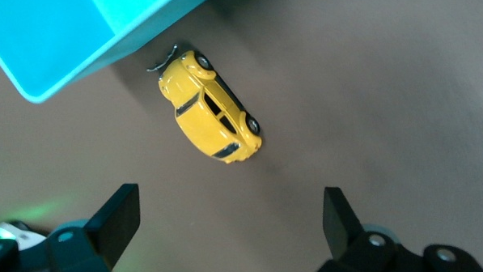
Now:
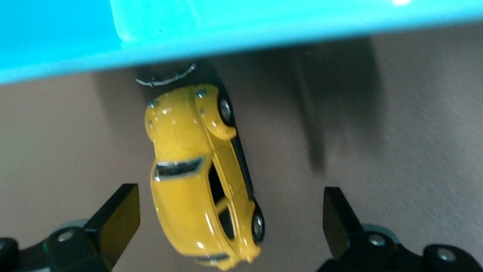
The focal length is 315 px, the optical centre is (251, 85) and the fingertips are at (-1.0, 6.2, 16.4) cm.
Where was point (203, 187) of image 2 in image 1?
[204, 107]
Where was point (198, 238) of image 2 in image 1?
[213, 138]
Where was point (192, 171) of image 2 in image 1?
[195, 101]
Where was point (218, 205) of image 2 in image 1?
[218, 115]
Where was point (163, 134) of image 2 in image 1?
[173, 91]
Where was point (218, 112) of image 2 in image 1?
[197, 63]
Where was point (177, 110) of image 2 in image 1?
[175, 74]
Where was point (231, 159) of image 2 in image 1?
[218, 89]
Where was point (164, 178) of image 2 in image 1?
[182, 113]
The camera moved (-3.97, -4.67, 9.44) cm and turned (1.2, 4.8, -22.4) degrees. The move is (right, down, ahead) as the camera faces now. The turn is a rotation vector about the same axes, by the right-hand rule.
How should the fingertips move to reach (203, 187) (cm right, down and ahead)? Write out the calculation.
In image 1: (204, 107)
Lens distortion: small
With the camera's turn undone = (204, 107) rotated by (-1.2, -4.8, 22.4) degrees = (171, 89)
Shift in y = 89 - 187 = -98 px
Pixels from centre = 89 - 85 = 4 px
Depth = (focal length * move down - pixels from centre * move ahead) / shift = (315 * (-4.67) - 4 * 9.44) / (-98) = (-1471.05 - 37.76) / (-98) = -1508.81 / (-98) = 15.4 cm
Right of the camera = (x - centre x) * depth / focal length = (203 - 251) * 15.4 / 315 = -2.3 cm
Down from the camera = (y - centre y) * depth / focal length = (187 - 85) * 15.4 / 315 = 5.0 cm
From the fingertips = (right, down, depth) - fingertips = (-2.3, 5.0, 15.4) - (-1.0, 6.2, 16.4) = (-1.3, -1.2, -1.0) cm
If I closed now, would that point be between the fingertips? maybe
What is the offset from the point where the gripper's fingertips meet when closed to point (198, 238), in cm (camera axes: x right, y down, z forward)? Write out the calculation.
In image 1: (213, 138)
Lens distortion: small
With the camera's turn undone = (213, 138) rotated by (-1.2, -4.8, 22.4) degrees = (167, 122)
Shift in y = 122 - 238 = -116 px
Pixels from centre = 122 - 85 = 37 px
Depth = (focal length * move down - pixels from centre * move ahead) / shift = (315 * (-4.67) - 37 * 9.44) / (-116) = (-1471.05 - 349.28) / (-116) = -1820.33 / (-116) = 15.7 cm
Right of the camera = (x - centre x) * depth / focal length = (198 - 251) * 15.7 / 315 = -2.6 cm
Down from the camera = (y - centre y) * depth / focal length = (238 - 85) * 15.7 / 315 = 7.6 cm
From the fingertips = (right, down, depth) - fingertips = (-2.6, 7.6, 15.7) - (-1.0, 6.2, 16.4) = (-1.6, 1.4, -0.7) cm
If I closed now, would that point be between the fingertips? maybe
